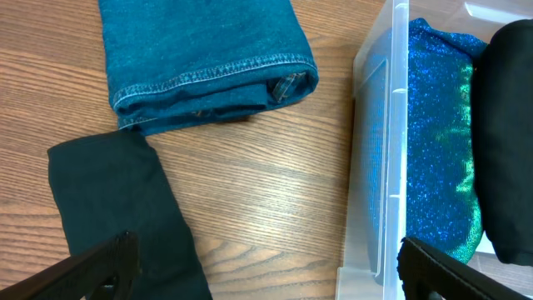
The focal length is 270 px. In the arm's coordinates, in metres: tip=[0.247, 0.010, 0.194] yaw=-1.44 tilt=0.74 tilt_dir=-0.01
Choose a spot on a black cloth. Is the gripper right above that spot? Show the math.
Black cloth: pixel (113, 197)
Where the gripper would land: (242, 233)
Offset right in the picture ≈ -0.123 m
Offset up in the picture ≈ 0.032 m
Picture right, in the arm's axes = (cos(yaw), sin(yaw)) = (cos(-1.44), sin(-1.44)) = (0.130, -0.991)
Picture up, in the arm's axes = (-sin(yaw), cos(yaw)) = (0.991, 0.130)
Move = offset right * picture right + offset up * picture up = -0.123 * (0.130, -0.991) + 0.032 * (0.991, 0.130) = (0.016, 0.126) m
New position = tip + move = (0.247, 0.010) + (0.016, 0.126) = (0.263, 0.136) m
Distance to move = sqrt(0.016^2 + 0.126^2) = 0.127 m
Lined up (within 0.02 m)? 0.127 >= 0.02, so no
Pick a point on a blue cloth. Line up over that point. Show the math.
Blue cloth: pixel (210, 61)
Where the gripper would land: (242, 233)
Offset right in the picture ≈ -0.039 m
Offset up in the picture ≈ 0.159 m
Picture right, in the arm's axes = (cos(yaw), sin(yaw)) = (cos(-1.44), sin(-1.44)) = (0.130, -0.991)
Picture up, in the arm's axes = (-sin(yaw), cos(yaw)) = (0.991, 0.130)
Move = offset right * picture right + offset up * picture up = -0.039 * (0.130, -0.991) + 0.159 * (0.991, 0.130) = (0.152, 0.059) m
New position = tip + move = (0.247, 0.010) + (0.152, 0.059) = (0.399, 0.069) m
Distance to move = sqrt(0.152^2 + 0.059^2) = 0.163 m
Already lined up (within 0.02 m)? 0.163 >= 0.02, so no
